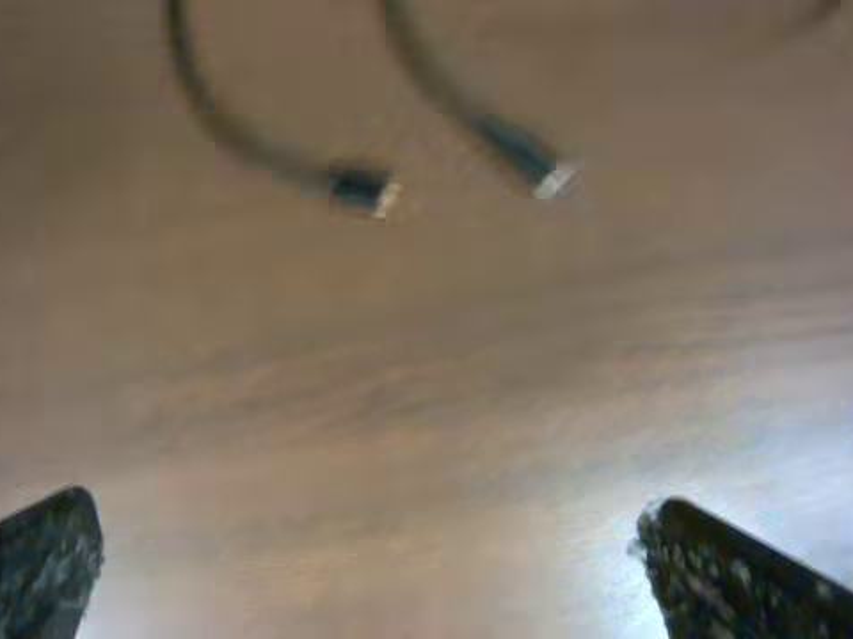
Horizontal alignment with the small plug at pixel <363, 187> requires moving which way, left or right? left
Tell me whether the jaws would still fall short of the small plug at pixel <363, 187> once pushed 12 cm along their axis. Yes.
